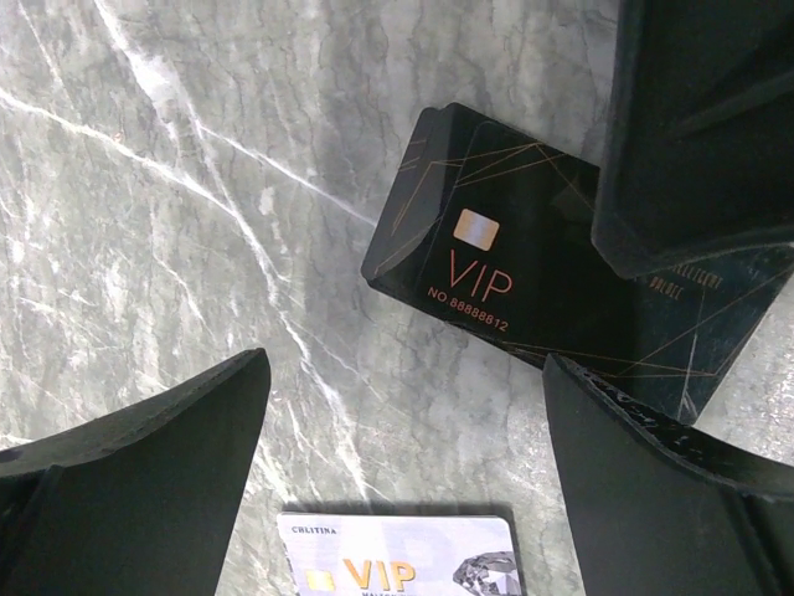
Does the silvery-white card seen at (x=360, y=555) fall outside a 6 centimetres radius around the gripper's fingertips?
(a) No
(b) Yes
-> (b) Yes
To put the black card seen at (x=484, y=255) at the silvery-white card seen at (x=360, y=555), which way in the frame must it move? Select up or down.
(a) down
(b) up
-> (a) down
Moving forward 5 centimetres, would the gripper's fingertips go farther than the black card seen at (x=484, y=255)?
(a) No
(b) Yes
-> (b) Yes
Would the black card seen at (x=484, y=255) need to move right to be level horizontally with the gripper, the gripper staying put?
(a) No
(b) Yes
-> (a) No
